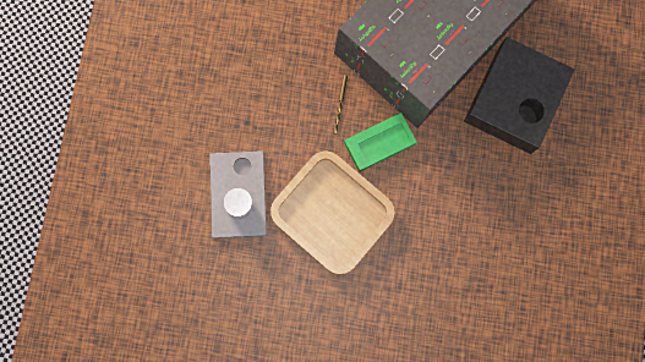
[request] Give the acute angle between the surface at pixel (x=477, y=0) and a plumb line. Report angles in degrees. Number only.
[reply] 90
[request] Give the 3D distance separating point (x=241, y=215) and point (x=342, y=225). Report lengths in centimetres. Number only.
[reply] 11.5
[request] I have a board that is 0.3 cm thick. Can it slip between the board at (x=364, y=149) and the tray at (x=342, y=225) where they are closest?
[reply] Yes
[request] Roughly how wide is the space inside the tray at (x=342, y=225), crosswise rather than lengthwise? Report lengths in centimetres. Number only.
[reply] 8.6
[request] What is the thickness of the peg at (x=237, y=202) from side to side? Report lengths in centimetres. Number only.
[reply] 3.0
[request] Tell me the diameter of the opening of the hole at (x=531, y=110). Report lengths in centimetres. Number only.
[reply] 2.8
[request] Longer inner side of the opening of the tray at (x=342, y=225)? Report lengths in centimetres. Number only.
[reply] 9.7
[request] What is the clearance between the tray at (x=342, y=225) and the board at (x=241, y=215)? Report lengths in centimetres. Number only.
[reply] 0.6
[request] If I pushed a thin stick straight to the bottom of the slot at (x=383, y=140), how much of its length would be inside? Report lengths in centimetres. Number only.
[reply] 0.4
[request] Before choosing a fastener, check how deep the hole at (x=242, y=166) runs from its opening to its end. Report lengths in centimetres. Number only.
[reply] 0.7
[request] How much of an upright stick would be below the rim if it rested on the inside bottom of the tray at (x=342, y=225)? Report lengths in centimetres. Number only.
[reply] 1.1
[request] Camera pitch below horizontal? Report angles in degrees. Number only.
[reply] 81
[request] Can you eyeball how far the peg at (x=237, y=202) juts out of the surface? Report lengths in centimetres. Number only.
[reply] 3.5
